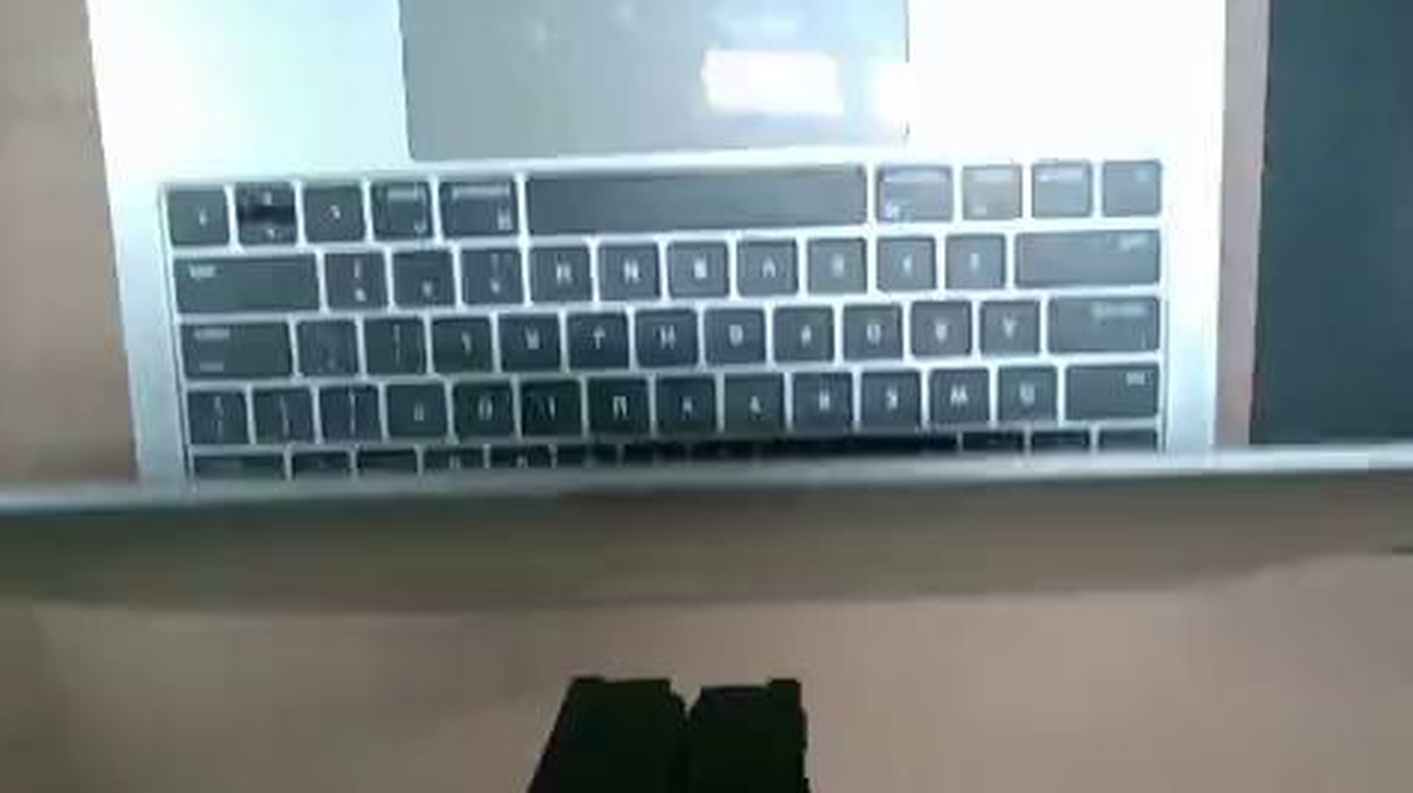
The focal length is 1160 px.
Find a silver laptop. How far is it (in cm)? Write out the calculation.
Location: (764, 132)
Opposite edges: (104, 153), (1221, 121)
Apparent size = √((1221 − 104)² + (153 − 121)²) = 1117 px
Real size ≈ 30.7 cm
Depth = focal length × real size / apparent size = 1160 × 30.7 / 1117 = 31.9 cm
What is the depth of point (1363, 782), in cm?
34.4
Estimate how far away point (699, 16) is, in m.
0.310
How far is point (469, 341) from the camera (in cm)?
32.3
